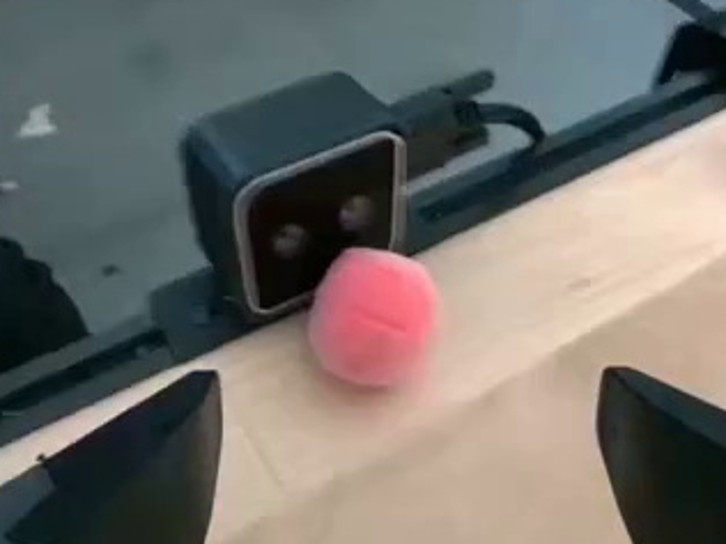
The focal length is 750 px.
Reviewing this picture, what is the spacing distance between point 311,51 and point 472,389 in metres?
1.509

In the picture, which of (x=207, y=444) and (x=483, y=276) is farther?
(x=483, y=276)

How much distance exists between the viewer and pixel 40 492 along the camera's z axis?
6.7 centimetres

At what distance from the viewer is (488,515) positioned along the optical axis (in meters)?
0.165

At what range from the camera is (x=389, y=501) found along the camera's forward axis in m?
0.165

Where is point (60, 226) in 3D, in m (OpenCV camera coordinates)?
(-0.524, -0.079, 1.267)

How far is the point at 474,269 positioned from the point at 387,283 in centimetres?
4.5

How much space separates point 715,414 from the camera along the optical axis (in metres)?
0.089

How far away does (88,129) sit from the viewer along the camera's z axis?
1420 mm

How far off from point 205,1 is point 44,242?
750mm

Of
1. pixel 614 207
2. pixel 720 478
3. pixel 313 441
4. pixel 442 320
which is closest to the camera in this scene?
pixel 720 478

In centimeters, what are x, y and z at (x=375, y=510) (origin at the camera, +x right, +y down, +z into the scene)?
(0.3, 5.3, 16.4)

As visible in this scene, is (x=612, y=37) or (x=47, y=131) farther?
(x=612, y=37)

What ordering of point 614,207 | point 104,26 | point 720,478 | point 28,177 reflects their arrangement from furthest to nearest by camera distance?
point 104,26, point 28,177, point 614,207, point 720,478

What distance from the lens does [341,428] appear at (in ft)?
0.577

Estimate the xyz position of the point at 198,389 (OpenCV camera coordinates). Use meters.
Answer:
(-0.021, 0.015, 0.096)

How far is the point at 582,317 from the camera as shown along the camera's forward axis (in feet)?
0.654

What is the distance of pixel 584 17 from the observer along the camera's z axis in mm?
1733

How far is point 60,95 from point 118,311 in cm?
56.9

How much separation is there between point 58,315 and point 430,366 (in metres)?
0.522

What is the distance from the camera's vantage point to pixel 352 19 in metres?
1.680

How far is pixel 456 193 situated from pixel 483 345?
2.11 inches

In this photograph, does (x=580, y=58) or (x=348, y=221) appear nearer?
(x=348, y=221)
